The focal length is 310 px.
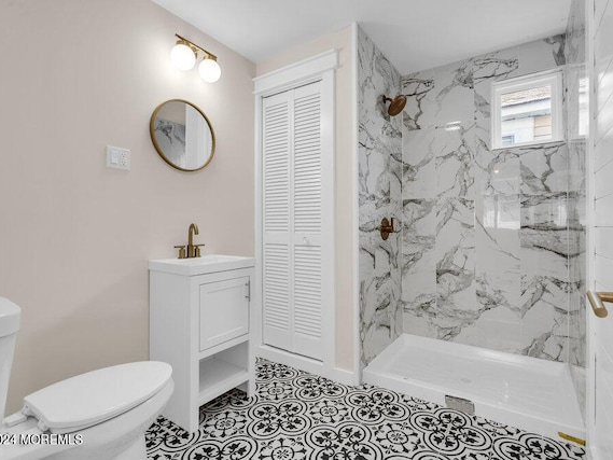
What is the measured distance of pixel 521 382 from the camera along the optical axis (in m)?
2.09

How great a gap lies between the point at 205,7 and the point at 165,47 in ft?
1.21

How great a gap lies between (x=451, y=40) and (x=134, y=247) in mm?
2672

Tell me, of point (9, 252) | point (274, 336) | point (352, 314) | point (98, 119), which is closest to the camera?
point (9, 252)

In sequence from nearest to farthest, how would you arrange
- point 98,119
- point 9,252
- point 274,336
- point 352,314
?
point 9,252 < point 98,119 < point 352,314 < point 274,336

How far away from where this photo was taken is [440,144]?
273 cm

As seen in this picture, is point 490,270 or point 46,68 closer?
point 46,68

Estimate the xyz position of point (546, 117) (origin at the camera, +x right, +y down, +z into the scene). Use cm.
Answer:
(185, -86, 231)

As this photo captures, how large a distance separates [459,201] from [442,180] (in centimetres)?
24

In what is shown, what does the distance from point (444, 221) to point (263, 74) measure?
6.57 ft

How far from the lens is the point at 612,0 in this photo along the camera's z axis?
91 cm

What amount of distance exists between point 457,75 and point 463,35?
1.38 ft

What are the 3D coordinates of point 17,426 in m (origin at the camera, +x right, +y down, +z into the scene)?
(-0.99, 0.67, 1.12)

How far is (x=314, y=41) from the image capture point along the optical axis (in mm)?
2353

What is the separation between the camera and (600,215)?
1.11 m

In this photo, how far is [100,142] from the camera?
174cm

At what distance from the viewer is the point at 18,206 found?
1.47 metres

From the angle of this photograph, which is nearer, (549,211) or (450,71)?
(549,211)

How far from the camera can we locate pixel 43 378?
153 cm

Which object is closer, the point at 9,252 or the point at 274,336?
the point at 9,252

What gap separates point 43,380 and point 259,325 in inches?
56.8

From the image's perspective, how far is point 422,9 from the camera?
6.59 ft

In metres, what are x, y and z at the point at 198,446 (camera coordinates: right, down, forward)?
(-0.52, 1.06, 1.56)
